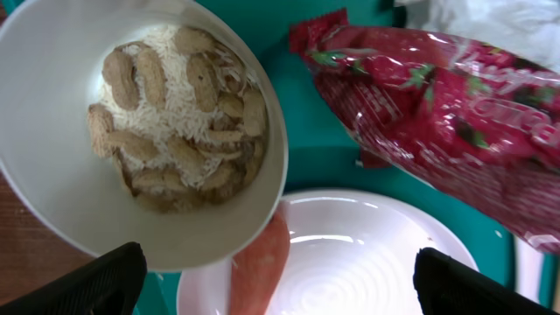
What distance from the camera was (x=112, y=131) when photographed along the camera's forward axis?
14.3cm

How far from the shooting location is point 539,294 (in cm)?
18.1

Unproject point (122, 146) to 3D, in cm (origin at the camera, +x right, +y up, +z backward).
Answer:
(-8.0, 0.6, -14.3)

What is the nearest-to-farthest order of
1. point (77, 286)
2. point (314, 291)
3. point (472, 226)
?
point (77, 286) < point (472, 226) < point (314, 291)

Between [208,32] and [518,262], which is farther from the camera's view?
[518,262]

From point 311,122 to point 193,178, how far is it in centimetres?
6.9

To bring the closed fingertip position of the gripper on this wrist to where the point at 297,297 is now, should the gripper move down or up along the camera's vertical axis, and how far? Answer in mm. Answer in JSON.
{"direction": "down", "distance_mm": 61}

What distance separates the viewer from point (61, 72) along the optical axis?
0.117 meters

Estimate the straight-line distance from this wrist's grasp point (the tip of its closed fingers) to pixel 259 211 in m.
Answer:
0.039

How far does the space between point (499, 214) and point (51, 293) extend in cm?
11.9

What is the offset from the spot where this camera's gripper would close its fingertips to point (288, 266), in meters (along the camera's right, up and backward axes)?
(0.006, -0.036, -0.089)

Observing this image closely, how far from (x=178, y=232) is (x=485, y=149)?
143 mm

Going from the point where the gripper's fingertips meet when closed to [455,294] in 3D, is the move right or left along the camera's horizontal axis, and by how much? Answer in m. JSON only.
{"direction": "right", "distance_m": 0.048}

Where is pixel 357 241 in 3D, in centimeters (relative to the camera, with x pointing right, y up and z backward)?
(4.7, -5.2, -17.5)

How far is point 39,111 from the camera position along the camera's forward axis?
0.119 metres

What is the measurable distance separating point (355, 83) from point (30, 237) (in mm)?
230

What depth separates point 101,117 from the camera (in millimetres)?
139

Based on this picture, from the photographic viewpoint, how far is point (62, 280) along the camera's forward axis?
66mm

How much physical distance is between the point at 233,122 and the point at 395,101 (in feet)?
0.249

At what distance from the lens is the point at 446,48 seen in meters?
0.099

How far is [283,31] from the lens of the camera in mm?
135

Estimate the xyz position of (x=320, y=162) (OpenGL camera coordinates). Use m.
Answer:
(0.022, -0.002, -0.158)

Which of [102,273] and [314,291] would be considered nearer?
[102,273]

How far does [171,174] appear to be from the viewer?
0.487 feet

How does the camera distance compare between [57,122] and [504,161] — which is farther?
[57,122]

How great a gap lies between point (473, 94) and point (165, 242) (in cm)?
15.2

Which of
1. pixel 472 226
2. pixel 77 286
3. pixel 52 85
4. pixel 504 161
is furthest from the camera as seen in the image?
pixel 472 226
